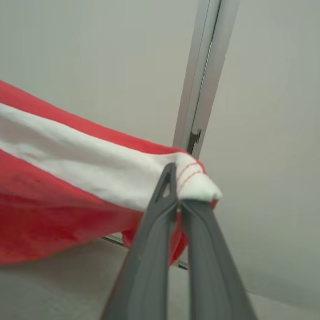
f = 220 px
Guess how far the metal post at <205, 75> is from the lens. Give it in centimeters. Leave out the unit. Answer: 41.3
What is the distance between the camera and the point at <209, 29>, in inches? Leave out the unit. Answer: 15.0
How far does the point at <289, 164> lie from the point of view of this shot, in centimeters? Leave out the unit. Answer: 42.3
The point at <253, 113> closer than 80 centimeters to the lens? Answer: Yep.
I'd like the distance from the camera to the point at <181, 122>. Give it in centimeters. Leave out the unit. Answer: 47.0
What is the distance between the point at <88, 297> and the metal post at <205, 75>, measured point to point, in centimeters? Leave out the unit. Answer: 40.3
